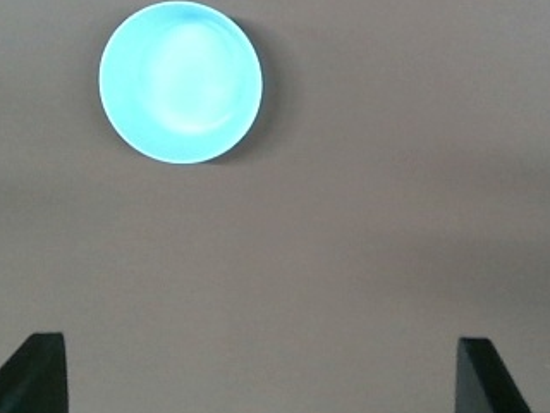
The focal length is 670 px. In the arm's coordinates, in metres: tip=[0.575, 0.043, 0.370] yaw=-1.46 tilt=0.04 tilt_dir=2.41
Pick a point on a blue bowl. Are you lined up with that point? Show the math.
Blue bowl: at (181, 83)
Where the gripper would land: (307, 120)
Error right in the picture ≈ -0.099 m
Error up in the picture ≈ 0.031 m
Picture right, in the arm's axes = (cos(yaw), sin(yaw)) = (cos(-1.46), sin(-1.46)) = (0.111, -0.994)
Picture up, in the arm's axes = (-sin(yaw), cos(yaw)) = (0.994, 0.111)
Move = error right × picture right + error up × picture up = -0.099 × (0.111, -0.994) + 0.031 × (0.994, 0.111) = (0.020, 0.102) m
New position = tip + move = (0.575, 0.043) + (0.020, 0.102) = (0.595, 0.145) m
Length of the move = √(0.020² + 0.102²) = 0.104 m
Lined up (within 0.02 m)? 0.104 ≥ 0.02, so no
